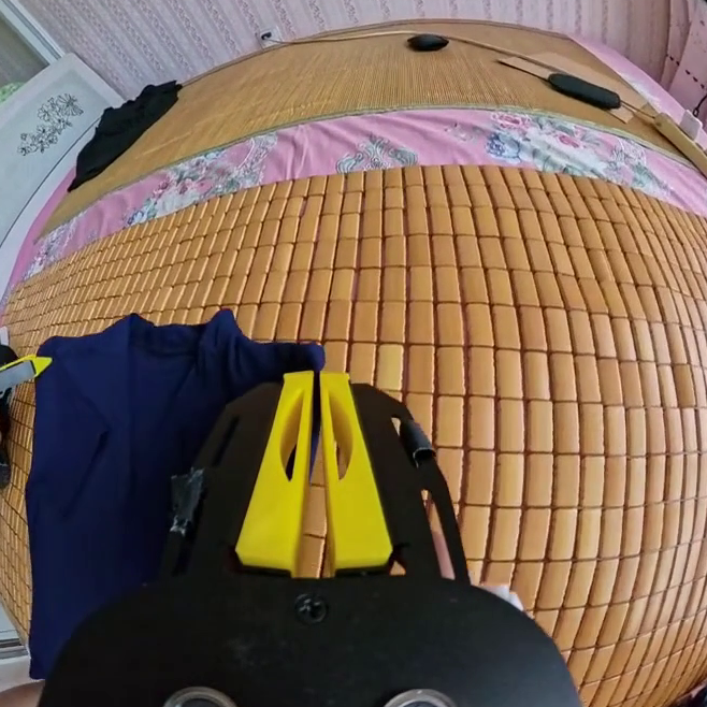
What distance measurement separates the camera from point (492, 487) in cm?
20.7

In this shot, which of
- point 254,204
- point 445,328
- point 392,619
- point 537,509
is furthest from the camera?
point 254,204

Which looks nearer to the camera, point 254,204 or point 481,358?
point 481,358

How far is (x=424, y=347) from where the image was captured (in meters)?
0.260

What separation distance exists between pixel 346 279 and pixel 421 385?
131mm

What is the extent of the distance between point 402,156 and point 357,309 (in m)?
0.254

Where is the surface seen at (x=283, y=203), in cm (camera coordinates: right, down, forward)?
(-8.9, -20.2, 37.1)

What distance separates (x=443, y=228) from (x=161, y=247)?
0.422 metres

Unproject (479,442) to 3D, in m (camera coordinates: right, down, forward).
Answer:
(0.100, 0.067, 0.222)

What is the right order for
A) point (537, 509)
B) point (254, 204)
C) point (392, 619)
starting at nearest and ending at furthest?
point (392, 619) < point (537, 509) < point (254, 204)

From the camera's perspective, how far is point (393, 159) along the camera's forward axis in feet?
1.216

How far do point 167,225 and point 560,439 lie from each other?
0.610m

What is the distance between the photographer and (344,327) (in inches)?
11.09

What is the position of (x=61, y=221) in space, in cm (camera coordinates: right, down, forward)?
(-99.3, -49.1, 68.0)

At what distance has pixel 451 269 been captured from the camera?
284mm

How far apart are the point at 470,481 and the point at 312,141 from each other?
0.519 m

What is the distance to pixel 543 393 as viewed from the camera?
225 mm

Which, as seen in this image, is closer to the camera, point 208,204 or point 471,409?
point 471,409

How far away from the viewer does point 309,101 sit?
50.8 cm

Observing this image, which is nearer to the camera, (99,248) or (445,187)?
(445,187)

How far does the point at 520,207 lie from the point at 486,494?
11.78 inches

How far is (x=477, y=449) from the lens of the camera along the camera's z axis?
0.220 metres

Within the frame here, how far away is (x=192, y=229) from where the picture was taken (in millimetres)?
404
